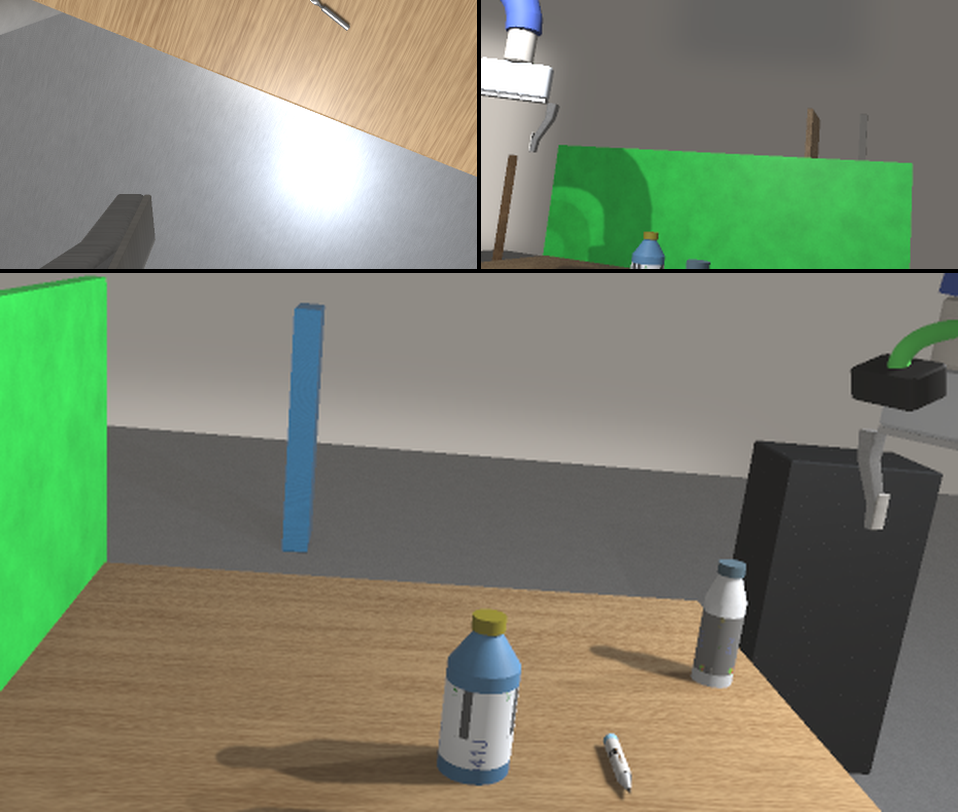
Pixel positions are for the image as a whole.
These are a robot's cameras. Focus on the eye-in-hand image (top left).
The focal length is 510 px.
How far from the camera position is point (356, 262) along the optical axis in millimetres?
1220

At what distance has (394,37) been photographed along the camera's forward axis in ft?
1.205

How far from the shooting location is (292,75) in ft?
1.273

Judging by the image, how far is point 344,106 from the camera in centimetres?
39.2

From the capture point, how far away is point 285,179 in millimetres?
1158

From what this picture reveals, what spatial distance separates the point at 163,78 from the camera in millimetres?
1099

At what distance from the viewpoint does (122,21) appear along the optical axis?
1.275 ft
